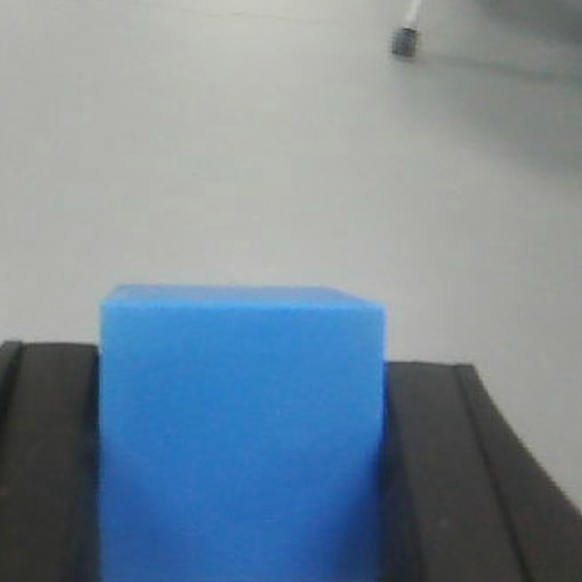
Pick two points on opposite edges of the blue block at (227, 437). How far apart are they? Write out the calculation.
Actual span ~ 4.1 cm
Edge pixels: (102, 437), (380, 437)
Apparent span = 380 - 102 = 278 px
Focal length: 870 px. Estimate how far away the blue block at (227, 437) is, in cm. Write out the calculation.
Distance from the camera = focal length * actual span / apparent span = 870 * 4.1 / 278 = 12.8 cm
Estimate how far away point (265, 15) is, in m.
1.764
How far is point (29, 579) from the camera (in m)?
0.093
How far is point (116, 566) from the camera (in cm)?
12.5
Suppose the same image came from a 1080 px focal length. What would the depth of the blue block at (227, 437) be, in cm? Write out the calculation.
Distance from the camera = focal length * actual span / apparent span = 1080 * 4.1 / 278 = 15.9 cm
